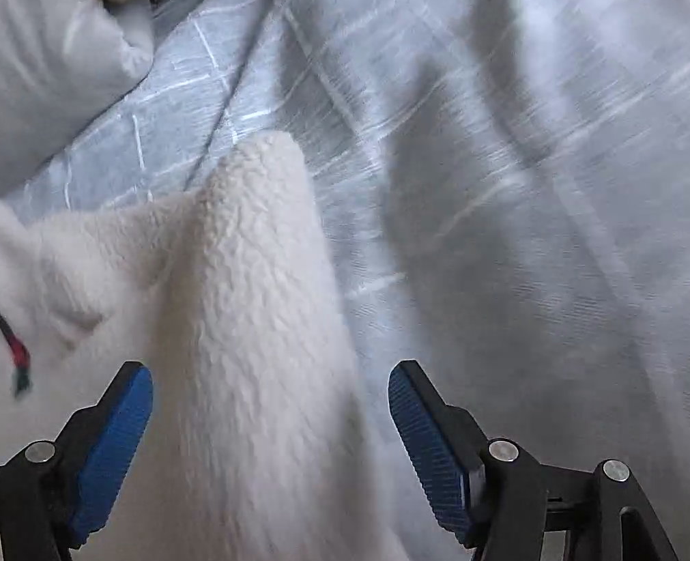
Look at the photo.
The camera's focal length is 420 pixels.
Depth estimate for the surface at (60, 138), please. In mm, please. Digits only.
257

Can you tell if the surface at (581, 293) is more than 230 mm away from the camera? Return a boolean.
false

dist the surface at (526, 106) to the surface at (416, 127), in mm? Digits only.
55

